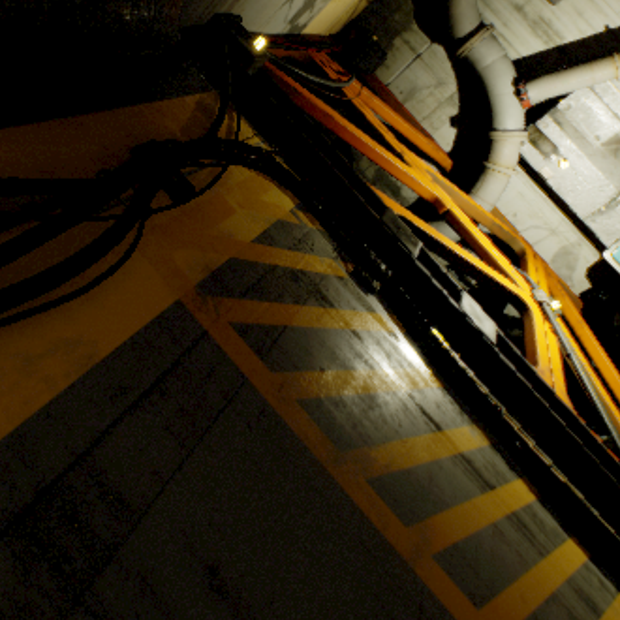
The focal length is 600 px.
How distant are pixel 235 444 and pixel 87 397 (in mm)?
680

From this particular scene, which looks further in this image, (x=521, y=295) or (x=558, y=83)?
(x=558, y=83)

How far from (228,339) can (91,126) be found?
1.34 m

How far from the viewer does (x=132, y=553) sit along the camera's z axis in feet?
6.36

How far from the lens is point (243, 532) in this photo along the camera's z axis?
2.32m

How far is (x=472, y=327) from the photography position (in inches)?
217

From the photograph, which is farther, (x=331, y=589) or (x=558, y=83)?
(x=558, y=83)

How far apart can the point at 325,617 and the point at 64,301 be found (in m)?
1.50

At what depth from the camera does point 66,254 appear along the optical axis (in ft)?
7.78

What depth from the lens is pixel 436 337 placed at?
4.51m

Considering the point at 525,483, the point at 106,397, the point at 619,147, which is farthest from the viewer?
the point at 619,147

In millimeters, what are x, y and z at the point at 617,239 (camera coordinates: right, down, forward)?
(4391, -1091, 9177)

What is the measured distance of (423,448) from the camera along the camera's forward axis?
3.66 metres

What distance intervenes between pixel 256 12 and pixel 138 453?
501 centimetres

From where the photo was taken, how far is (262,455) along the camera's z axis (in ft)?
8.58

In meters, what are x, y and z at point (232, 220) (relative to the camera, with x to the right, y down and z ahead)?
(-0.47, -0.54, 3.51)

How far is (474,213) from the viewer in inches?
355

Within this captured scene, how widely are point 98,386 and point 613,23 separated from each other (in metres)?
9.27

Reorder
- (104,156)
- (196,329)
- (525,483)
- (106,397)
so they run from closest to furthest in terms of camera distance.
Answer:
(106,397), (196,329), (104,156), (525,483)

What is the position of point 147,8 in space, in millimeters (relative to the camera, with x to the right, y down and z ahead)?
(-1134, -2104, 3842)

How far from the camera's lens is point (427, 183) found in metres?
7.70

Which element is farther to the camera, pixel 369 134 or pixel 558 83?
pixel 558 83

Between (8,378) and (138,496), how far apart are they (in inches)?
22.7
